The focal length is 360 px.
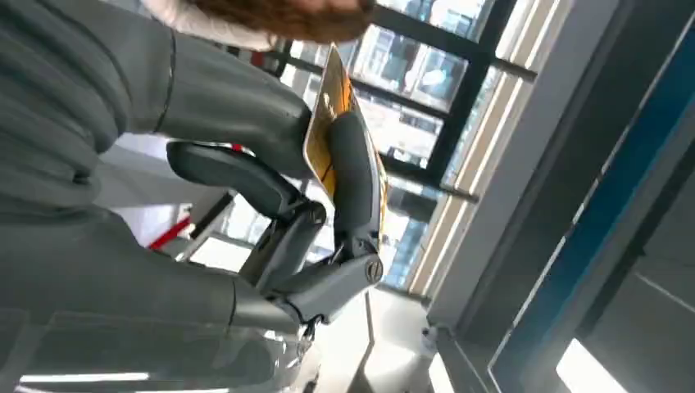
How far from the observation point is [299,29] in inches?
34.91

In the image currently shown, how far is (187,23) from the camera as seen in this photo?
0.979m

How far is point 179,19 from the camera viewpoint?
965mm
